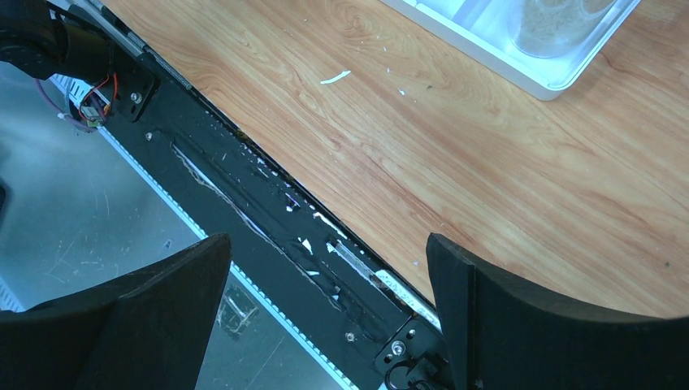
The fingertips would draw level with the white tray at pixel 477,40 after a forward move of 18 centimeters.
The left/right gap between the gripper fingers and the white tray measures 11 centimeters right.
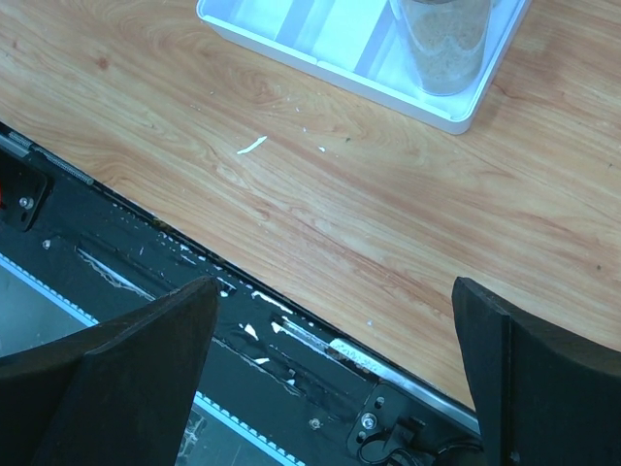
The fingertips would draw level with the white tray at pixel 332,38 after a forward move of 30 centimeters.
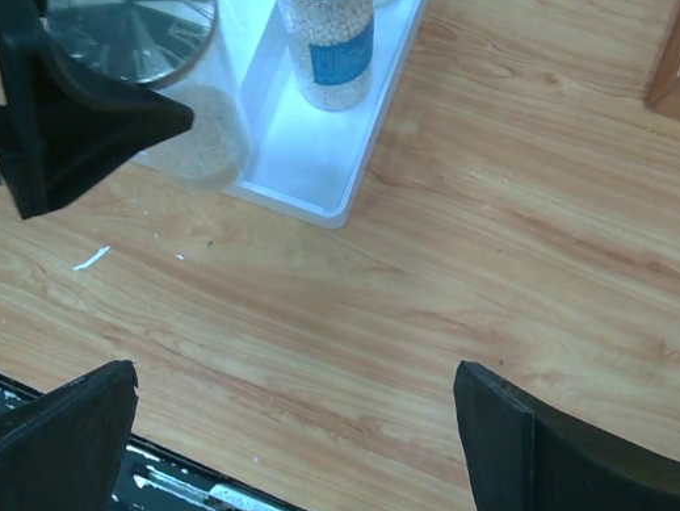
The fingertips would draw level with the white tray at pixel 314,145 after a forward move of 29 centimeters.
